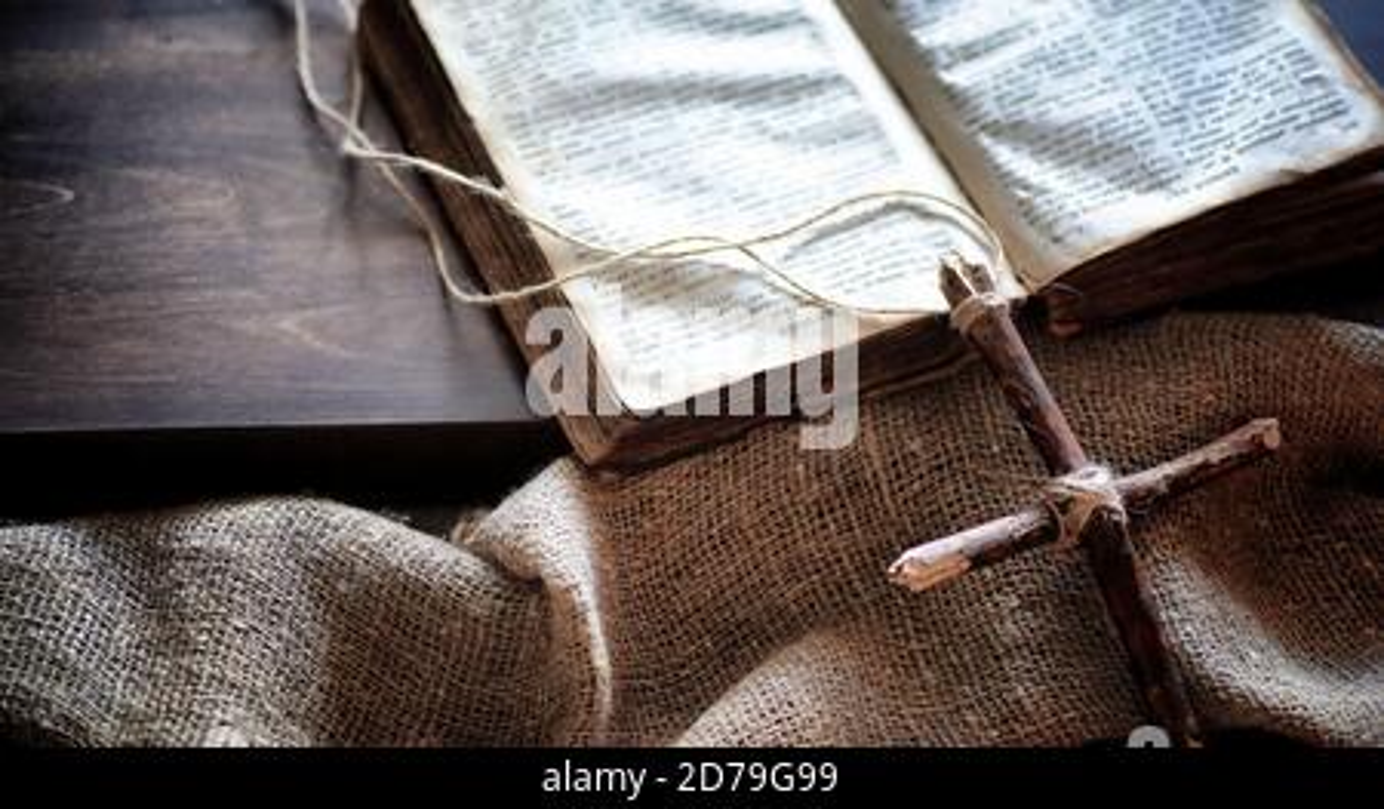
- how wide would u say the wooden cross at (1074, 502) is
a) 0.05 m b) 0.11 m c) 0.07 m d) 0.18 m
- b
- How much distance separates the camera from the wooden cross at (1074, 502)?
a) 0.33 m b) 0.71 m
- b
